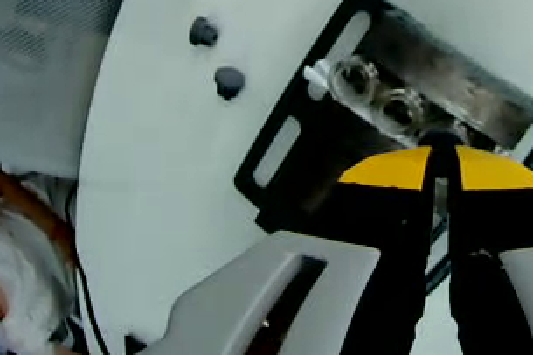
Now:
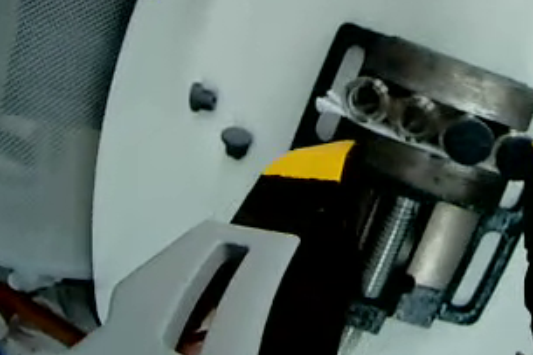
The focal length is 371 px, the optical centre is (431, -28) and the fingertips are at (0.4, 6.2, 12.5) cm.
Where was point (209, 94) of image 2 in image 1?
[211, 30]
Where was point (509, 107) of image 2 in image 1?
[499, 121]
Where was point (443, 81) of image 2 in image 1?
[438, 79]
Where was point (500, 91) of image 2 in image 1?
[494, 103]
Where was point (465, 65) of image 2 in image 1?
[467, 65]
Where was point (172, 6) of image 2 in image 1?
out of view
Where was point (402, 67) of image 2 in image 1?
[401, 53]
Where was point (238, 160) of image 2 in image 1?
[227, 100]
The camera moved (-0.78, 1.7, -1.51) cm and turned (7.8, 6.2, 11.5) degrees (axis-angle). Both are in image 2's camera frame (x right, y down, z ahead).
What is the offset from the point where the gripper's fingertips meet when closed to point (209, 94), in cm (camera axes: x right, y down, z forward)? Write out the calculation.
Same point in image 1: (211, 30)
Lens distortion: too large to triangulate
Depth ≈ 18.8 cm
Right of the camera ≈ -13.5 cm
Down from the camera ≈ 7.4 cm
Offset = (right, down, depth) - fingertips = (-13.5, 7.4, 18.8) - (0.4, 6.2, 12.5) = (-13.9, 1.2, 6.3) cm
Between the fingers? no
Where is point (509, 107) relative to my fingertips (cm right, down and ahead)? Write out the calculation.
Same point in image 1: (499, 121)
Lens distortion: noticeable, but triangulation still works here
With the camera's turn undone = (499, 121) rotated by (-7.8, -6.2, -11.5) degrees = (496, 166)
Shift in y = 166 - 107 = 59 px
Pixels from centre = 166 - (-28) = 194 px
Depth = (focal length × move down - pixels from centre × move ahead) / shift = (371 × 1.7 - 194 × (-1.51)) / 59 = (630.7 - (-292.94)) / 59 = 923.64 / 59 = 15.7 cm
Right of the camera ≈ 3.5 cm
Down from the camera ≈ 6.1 cm
Offset = (right, down, depth) - fingertips = (3.5, 6.1, 15.7) - (0.4, 6.2, 12.5) = (3.1, -0.1, 3.2) cm
Between the fingers? no
